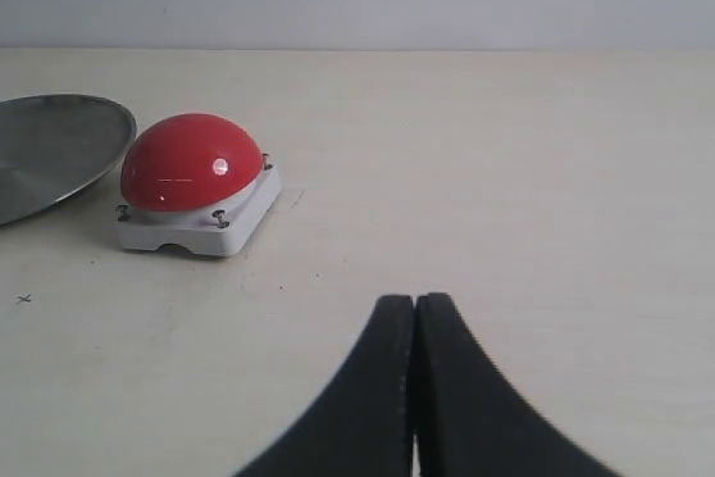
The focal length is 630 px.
Q1. Test item: indicate whether the red button seen at (194, 162) is located left or right of the gripper.
A1. left

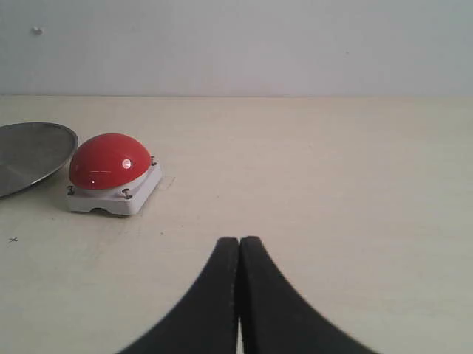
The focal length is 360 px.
Q2. Test item: indicate whether the red button seen at (109, 162) is located left or right of the gripper.
A2. left

